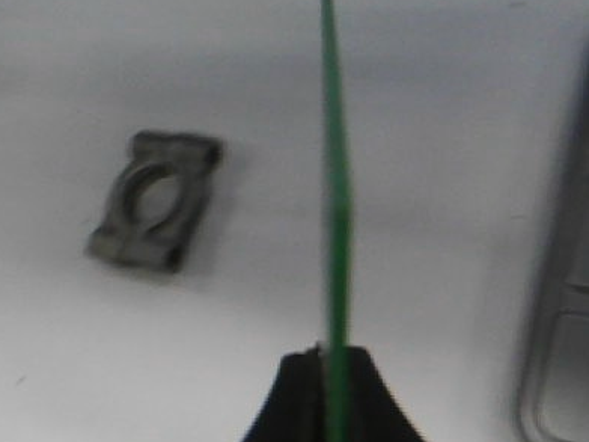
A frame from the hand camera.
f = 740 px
The vector from the surface at (517, 279) to the surface at (411, 441) has a length of 6.3 in.
The vector from the surface at (527, 358) to the surface at (466, 409) has a length of 1.0 in.
The vector from the surface at (401, 297) to the surface at (306, 192) has a length of 2.2 in.
In this image, the depth of the surface at (306, 243) is roughly 10.6 in.
The surface at (401, 297) appears at a camera distance of 9.8 in.
Comparing how far the surface at (517, 279) and the surface at (411, 441) are from the camera, the farther is the surface at (517, 279).
Subtracting the depth of the surface at (527, 358) from that of the surface at (306, 192) gives 2.1 in.
